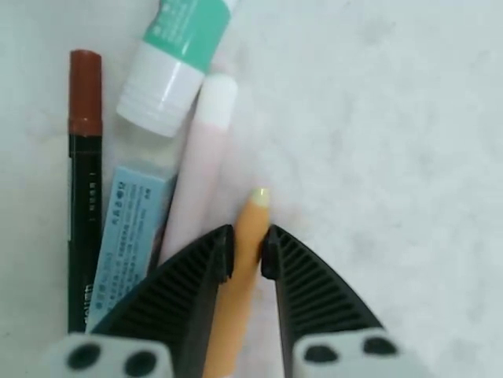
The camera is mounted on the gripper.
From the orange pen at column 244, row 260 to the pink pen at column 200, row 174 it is 3.6 cm.
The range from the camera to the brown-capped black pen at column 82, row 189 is 13.1 cm.
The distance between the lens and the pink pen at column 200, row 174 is 13.3 cm.
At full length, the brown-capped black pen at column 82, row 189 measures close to 10.5 cm.
